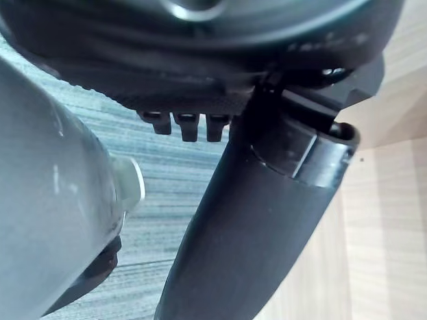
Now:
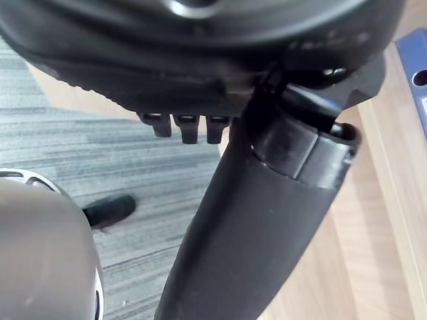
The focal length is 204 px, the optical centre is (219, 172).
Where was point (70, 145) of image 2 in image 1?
[78, 108]
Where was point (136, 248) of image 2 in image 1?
[127, 252]
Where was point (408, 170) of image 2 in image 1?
out of view
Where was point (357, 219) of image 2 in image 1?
[377, 268]
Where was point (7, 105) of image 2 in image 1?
hidden
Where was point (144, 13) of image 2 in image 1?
on the gripper
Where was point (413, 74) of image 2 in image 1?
out of view
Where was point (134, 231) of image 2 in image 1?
[130, 231]
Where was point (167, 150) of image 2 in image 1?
[189, 144]
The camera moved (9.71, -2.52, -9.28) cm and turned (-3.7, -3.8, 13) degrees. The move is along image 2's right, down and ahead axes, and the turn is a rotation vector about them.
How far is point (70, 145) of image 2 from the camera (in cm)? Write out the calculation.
In image 1: (78, 108)
Lens distortion: small
Corrected for the turn = (78, 108) rotated by (3.7, 3.8, -13) degrees = (83, 128)
Disparity in y = 128 − 145 = -17 px
Pixels from centre = 128 − 172 = -44 px
Depth = (focal length × move down − pixels from centre × move ahead) / disparity = (204 × (-2.52) − (-44) × (-9.28)) / (-17) = (-514.08 − 408.32) / (-17) = -922.4 / (-17) = 54.3 cm
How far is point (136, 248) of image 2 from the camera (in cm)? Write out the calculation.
In image 1: (127, 252)
Lens distortion: small
Corrected for the turn = (127, 252) rotated by (3.7, 3.8, -13) degrees = (162, 252)
Disparity in x = 162 − 136 = 26 px
Pixels from centre = 162 − 219 = -57 px
Depth = (focal length × move right − pixels from centre × move ahead) / disparity = (204 × 9.71 − (-57) × (-9.28)) / 26 = (1980.84 − 528.96) / 26 = 1451.88 / 26 = 55.8 cm
